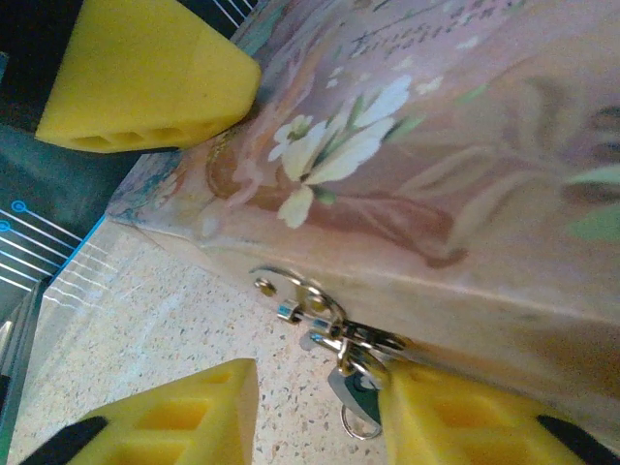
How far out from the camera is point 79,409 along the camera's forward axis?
0.880 feet

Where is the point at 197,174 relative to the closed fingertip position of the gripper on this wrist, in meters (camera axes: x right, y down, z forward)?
(-0.032, -0.051, 0.009)

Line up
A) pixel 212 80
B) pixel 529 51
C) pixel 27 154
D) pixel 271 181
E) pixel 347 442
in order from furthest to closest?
pixel 27 154
pixel 347 442
pixel 212 80
pixel 271 181
pixel 529 51

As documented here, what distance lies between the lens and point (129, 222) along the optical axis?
0.375 ft

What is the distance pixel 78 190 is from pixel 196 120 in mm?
596

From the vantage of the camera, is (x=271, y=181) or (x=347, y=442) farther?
(x=347, y=442)

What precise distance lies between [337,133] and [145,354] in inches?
9.15

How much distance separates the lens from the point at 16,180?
1.797 ft

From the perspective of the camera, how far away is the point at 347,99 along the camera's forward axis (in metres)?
0.08

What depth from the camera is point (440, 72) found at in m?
0.06

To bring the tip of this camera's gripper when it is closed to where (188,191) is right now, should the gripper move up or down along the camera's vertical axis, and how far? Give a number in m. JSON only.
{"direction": "up", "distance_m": 0.046}

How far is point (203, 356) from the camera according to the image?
0.20 m

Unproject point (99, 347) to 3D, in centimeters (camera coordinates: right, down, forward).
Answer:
(-17.3, 9.0, 30.6)

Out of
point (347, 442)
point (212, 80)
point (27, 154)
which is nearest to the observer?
point (212, 80)

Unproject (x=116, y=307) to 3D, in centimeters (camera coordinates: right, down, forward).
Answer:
(-17.0, 6.2, 32.9)

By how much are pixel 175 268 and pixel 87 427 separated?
9.40 inches

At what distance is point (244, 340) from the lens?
190mm

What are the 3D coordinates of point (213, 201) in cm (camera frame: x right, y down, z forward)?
(-2.2, -0.8, 8.7)

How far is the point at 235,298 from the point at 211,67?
14.2cm

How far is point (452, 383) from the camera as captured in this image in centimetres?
7.5

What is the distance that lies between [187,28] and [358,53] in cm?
4.8

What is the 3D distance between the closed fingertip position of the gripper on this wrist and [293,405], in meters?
0.07

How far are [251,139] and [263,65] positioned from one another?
0.130 ft

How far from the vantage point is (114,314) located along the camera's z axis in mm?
324

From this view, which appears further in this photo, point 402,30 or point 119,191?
point 119,191

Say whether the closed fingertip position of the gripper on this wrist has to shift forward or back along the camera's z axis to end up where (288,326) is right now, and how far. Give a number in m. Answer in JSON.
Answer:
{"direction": "forward", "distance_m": 0.082}
